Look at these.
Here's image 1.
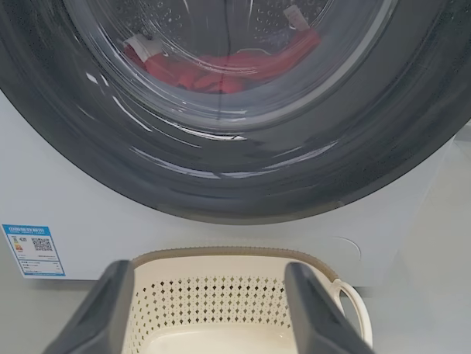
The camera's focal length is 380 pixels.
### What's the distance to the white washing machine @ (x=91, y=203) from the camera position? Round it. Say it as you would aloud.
nineteen inches

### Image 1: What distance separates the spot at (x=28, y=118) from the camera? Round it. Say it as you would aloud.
fifteen inches

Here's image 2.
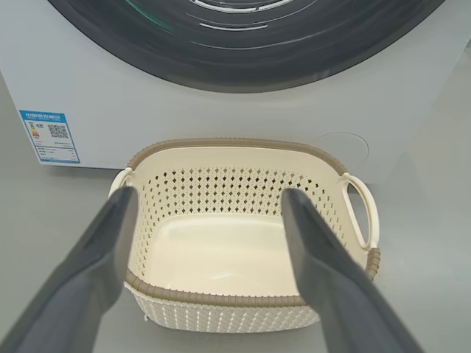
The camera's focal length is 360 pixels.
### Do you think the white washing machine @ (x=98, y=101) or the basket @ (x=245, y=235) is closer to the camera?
the white washing machine

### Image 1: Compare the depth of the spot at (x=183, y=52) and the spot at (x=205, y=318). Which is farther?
the spot at (x=205, y=318)

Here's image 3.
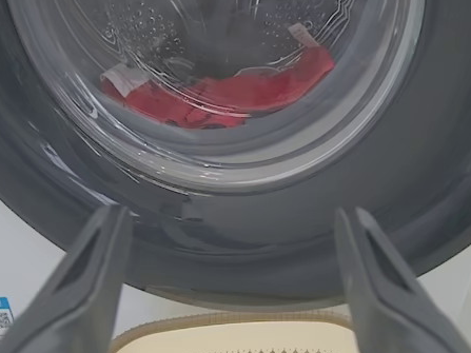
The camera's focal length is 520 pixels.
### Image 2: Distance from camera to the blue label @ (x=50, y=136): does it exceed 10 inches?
yep

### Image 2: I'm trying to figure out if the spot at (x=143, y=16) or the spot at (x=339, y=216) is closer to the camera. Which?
the spot at (x=143, y=16)

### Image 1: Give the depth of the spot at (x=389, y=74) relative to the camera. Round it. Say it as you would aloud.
fifteen inches

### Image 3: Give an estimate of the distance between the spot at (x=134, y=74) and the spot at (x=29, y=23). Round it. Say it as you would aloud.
four inches

